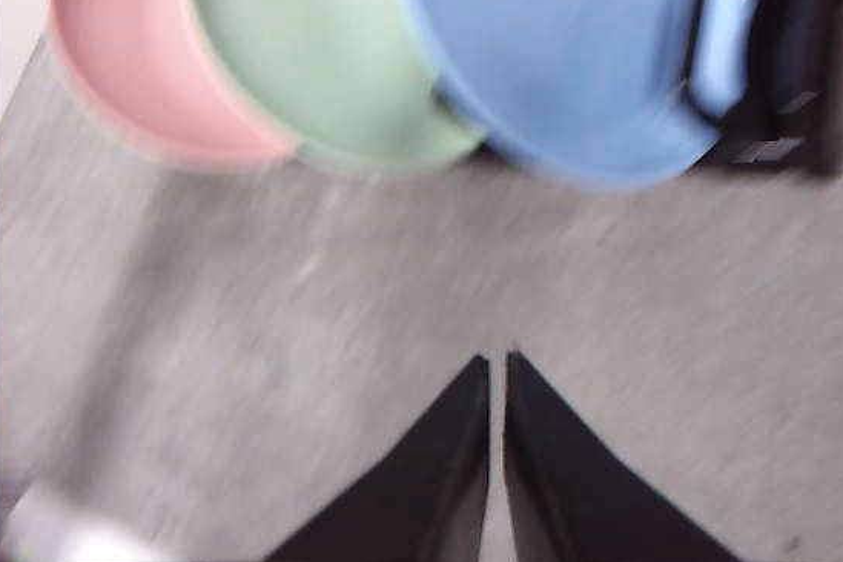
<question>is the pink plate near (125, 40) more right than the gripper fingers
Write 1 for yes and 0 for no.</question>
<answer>0</answer>
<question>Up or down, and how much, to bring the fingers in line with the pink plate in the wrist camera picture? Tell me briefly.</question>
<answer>Should be 1.1 centimeters up.</answer>
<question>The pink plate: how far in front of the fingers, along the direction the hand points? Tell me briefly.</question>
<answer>Approx. 36.8 centimeters.</answer>
